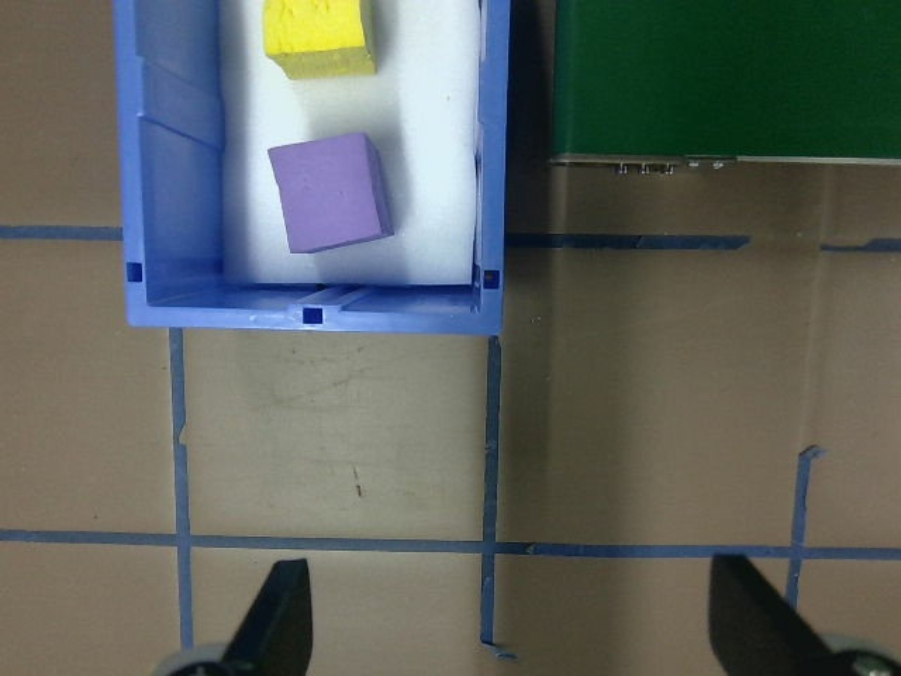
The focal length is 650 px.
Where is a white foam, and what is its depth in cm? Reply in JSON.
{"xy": [414, 109], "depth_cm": 40.5}
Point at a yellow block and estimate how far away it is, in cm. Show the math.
Position in the image: (314, 38)
Edges: (265, 39), (366, 39)
Size in the image = 366 − 265 = 101 px
True size ≈ 5.9 cm
Depth = focal length × true size / size in the image = 650 × 5.9 / 101 = 38.0 cm
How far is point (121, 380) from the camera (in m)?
0.48
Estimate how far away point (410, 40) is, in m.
0.40
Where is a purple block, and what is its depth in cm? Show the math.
Position in the image: (332, 214)
Edges: (321, 140), (341, 245)
Size in the image = √((341 − 321)² + (245 − 140)²) = 107 px
True size ≈ 6.0 cm
Depth = focal length × true size / size in the image = 650 × 6.0 / 107 = 36.4 cm
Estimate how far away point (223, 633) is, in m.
0.50
